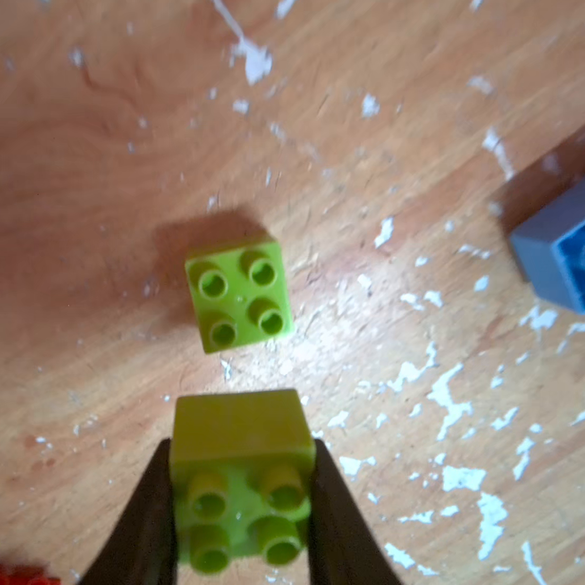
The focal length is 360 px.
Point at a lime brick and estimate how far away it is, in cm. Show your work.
Pixel: (241, 449)
Edges: (172, 486), (310, 477)
Size in pixels = sqrt((310 - 172)**2 + (486 - 477)**2) = 138 px
Actual size ~ 3.1 cm
Distance from the camera = focal length * actual size / size in pixels = 360 * 3.1 / 138 = 8.1 cm
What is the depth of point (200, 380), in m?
0.142
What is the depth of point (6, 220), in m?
0.121
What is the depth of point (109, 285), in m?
0.130
